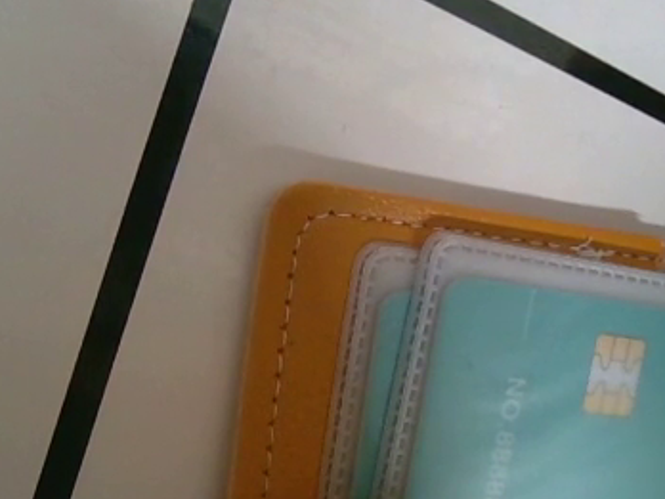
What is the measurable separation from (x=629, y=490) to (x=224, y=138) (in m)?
0.075

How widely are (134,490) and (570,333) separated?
58 millimetres

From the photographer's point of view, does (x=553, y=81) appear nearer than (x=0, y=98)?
No

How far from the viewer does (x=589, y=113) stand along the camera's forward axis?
105 millimetres

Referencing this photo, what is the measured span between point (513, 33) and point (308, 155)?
0.108 ft

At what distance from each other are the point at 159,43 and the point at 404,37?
1.17 inches

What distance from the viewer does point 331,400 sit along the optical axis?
92mm

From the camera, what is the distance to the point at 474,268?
0.307 feet

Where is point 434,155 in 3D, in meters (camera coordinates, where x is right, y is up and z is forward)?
(0.013, 0.012, 0.098)

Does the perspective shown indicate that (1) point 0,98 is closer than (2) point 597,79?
Yes

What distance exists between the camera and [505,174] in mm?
102

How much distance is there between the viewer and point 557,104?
103 mm

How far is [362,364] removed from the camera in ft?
0.304

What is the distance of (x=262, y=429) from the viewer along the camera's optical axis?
0.090m

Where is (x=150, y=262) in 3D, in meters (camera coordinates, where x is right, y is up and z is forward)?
(-0.020, -0.002, 0.087)

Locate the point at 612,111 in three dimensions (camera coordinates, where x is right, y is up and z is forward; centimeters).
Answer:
(4.0, 2.0, 10.6)

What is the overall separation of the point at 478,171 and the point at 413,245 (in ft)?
0.051

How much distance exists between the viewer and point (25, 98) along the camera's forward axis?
8.1 centimetres

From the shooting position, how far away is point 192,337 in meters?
0.090

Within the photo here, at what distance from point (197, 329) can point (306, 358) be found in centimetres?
1.3
